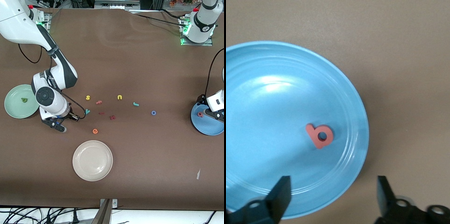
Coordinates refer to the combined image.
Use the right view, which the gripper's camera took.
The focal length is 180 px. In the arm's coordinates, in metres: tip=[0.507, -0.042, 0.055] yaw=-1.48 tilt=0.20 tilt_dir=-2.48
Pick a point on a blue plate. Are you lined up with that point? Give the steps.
Blue plate: pixel (251, 117)
Going straight down, the gripper lands at: (331, 153)
Error right in the picture ~ -0.088 m
Error up in the picture ~ 0.049 m
Picture right, in the arm's axes = (cos(yaw), sin(yaw)) = (cos(-1.48), sin(-1.48)) = (0.091, -0.996)
Picture up, in the arm's axes = (-sin(yaw), cos(yaw)) = (0.996, 0.091)
Move = error right * picture right + error up * picture up = -0.088 * (0.091, -0.996) + 0.049 * (0.996, 0.091) = (0.041, 0.092) m
Goal = tip + move = (0.507, -0.042) + (0.041, 0.092) = (0.548, 0.050) m
Length of the move = sqrt(0.041**2 + 0.092**2) = 0.101 m
Lined up (within 0.02 m)? 0.101 >= 0.02, so no
